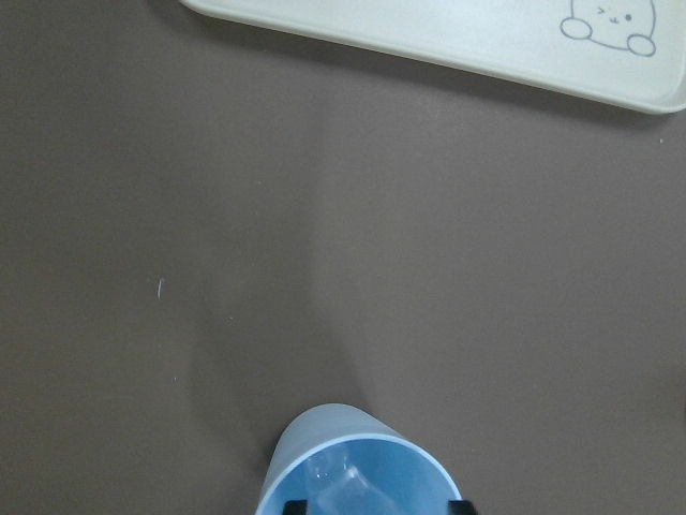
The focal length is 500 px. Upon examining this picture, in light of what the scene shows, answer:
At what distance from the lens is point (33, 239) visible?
23.2 cm

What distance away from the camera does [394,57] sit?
0.261 m

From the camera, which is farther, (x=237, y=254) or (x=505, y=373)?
(x=505, y=373)

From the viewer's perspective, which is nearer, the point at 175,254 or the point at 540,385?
the point at 175,254

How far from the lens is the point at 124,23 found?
9.48 inches

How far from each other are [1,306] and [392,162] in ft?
0.654

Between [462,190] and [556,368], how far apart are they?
4.32 inches

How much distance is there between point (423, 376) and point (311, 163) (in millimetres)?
124

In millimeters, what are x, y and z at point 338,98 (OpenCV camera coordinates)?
(-3, -83, 256)

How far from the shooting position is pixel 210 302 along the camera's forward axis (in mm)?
244

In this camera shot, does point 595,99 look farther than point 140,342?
Yes

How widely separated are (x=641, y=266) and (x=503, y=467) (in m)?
0.136

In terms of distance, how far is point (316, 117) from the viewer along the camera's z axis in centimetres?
25.4

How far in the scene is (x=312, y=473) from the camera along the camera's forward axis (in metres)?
0.245

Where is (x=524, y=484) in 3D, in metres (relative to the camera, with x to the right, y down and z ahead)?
(0.097, 0.120, 0.266)

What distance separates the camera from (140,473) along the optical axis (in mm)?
236

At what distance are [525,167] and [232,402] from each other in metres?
0.197

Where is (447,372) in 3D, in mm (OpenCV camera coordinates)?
(54, 59, 261)

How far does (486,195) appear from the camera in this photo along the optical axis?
0.267 metres

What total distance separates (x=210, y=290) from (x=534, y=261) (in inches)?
6.74

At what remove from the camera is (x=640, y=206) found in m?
0.281
